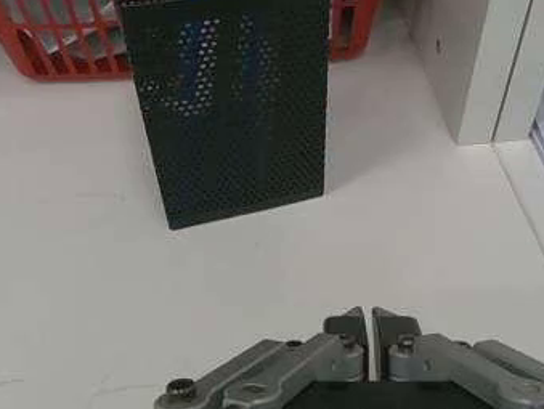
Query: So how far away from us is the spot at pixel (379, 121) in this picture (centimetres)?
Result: 32.0
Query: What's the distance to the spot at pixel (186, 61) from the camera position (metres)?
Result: 0.217
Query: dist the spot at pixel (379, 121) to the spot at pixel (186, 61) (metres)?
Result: 0.133
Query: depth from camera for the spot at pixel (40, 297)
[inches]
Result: 10.1
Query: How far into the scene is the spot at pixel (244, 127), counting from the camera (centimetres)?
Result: 24.5
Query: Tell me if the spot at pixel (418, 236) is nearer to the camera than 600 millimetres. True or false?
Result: True.
